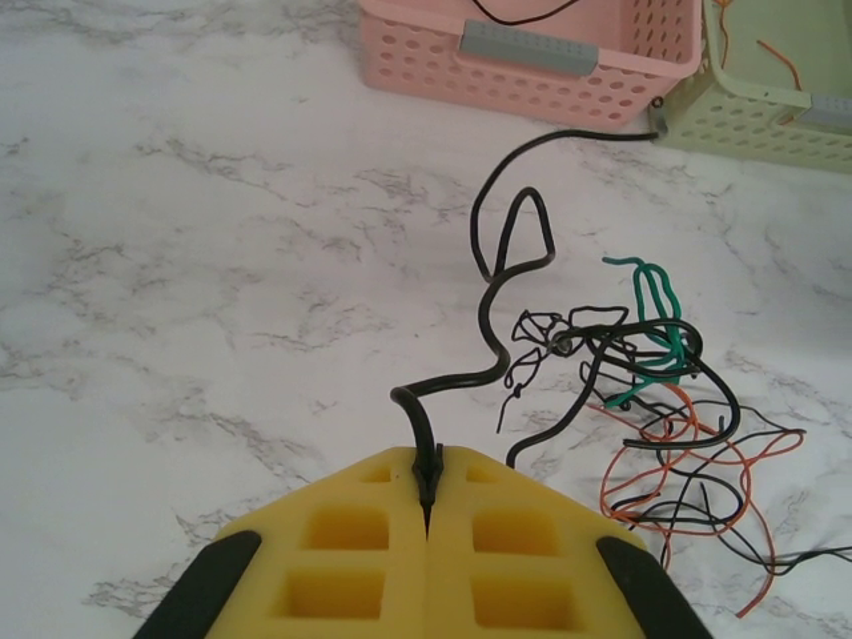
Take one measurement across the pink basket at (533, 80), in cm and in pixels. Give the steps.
Actual size: about 20.7 cm
Edges: (362, 65), (698, 65)
Size in the image = 698 - 362 = 336 px
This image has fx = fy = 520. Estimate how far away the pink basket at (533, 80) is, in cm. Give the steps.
Depth = focal length * actual size / size in the image = 520 * 20.7 / 336 = 32.0 cm
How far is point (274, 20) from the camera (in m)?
0.367
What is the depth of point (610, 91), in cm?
33.1
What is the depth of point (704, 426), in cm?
33.8
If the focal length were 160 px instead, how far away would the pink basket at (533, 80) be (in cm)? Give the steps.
Depth = focal length * actual size / size in the image = 160 * 20.7 / 336 = 9.9 cm
